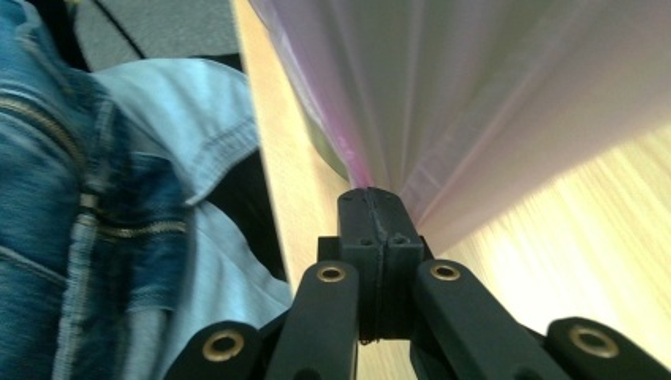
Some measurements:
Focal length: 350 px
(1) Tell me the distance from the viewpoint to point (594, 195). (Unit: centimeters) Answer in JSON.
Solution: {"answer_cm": 19.5}
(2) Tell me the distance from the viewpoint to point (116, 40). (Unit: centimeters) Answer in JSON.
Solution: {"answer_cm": 116.5}
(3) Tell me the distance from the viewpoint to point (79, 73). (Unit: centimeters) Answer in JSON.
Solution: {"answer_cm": 22.0}
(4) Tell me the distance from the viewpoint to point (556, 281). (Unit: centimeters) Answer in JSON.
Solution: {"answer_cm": 17.4}
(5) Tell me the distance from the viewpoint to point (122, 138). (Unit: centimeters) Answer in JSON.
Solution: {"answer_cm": 21.8}
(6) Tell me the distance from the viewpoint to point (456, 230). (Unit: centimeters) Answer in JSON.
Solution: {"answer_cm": 18.2}
